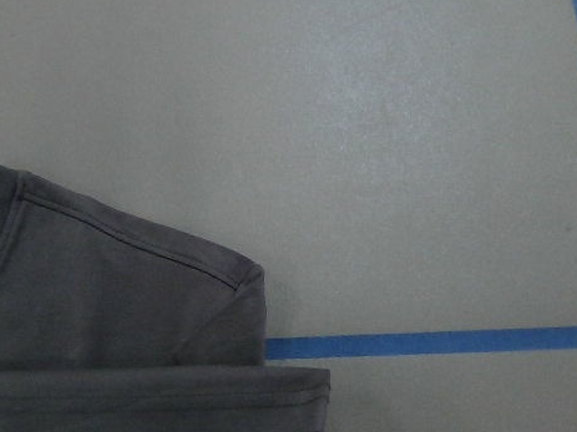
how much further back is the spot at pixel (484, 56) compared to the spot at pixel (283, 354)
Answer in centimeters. 5.5
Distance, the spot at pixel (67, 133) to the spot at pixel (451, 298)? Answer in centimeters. 21.5
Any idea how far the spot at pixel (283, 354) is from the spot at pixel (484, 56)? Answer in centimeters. 19.4
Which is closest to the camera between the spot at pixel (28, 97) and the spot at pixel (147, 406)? spot at pixel (147, 406)
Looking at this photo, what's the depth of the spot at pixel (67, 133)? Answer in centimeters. 30.6
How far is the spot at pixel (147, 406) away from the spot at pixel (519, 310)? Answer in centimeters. 17.7
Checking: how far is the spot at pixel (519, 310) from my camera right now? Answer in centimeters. 27.4
